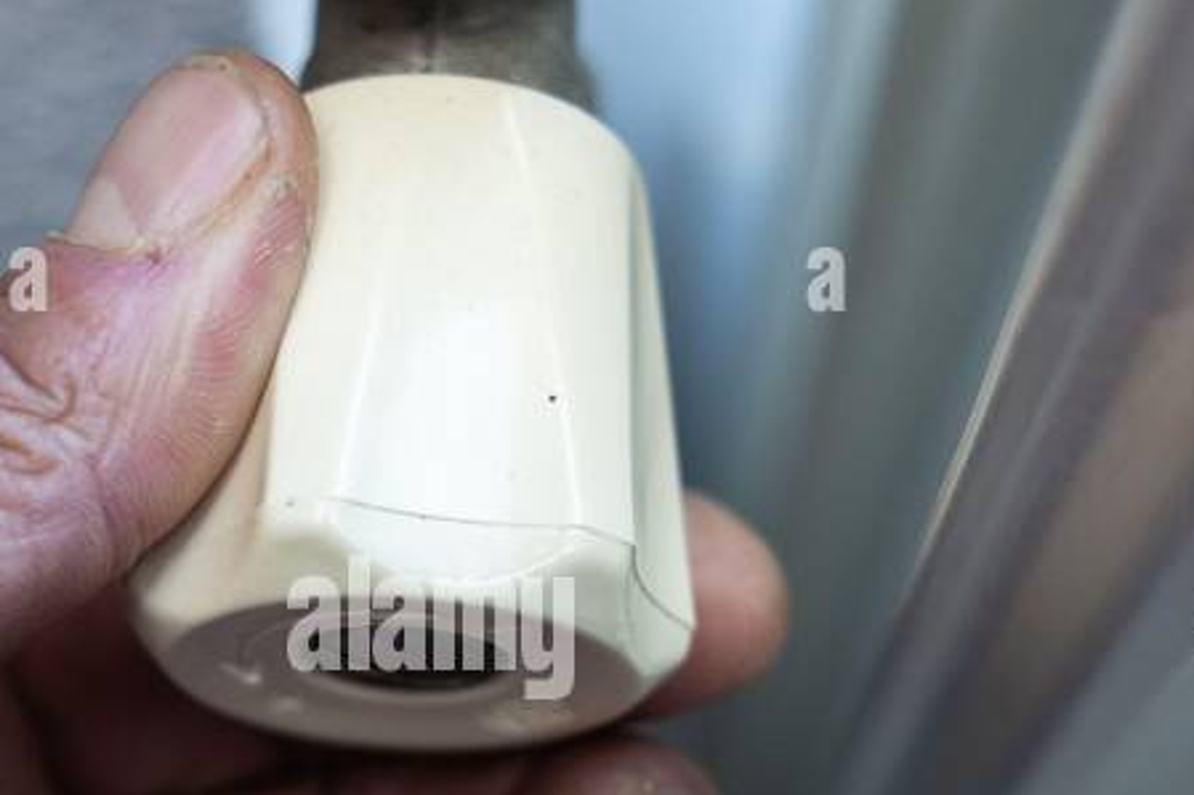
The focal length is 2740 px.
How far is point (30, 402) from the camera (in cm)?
21.2
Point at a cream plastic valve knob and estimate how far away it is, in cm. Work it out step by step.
Location: (450, 448)
Edge pixels: (381, 745), (525, 89)
Span in pixels = √((525 − 381)² + (745 − 89)²) = 672 px
Physical span ≈ 4.8 cm
Distance from the camera = focal length × physical span ÷ span in pixels = 2740 × 4.8 ÷ 672 = 19.6 cm
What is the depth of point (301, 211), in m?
0.20
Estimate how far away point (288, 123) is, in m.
0.20
